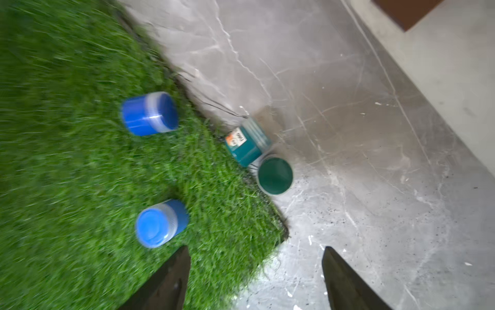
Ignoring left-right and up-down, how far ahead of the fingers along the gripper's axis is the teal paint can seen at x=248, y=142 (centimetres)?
about 9.5 centimetres
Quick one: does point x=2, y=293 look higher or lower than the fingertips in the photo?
lower
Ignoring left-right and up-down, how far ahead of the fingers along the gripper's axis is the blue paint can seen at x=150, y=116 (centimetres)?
about 9.4 centimetres
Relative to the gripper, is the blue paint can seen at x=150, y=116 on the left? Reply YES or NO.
YES
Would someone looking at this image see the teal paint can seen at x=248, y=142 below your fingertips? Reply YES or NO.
NO
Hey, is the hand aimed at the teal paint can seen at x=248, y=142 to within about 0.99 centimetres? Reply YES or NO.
NO
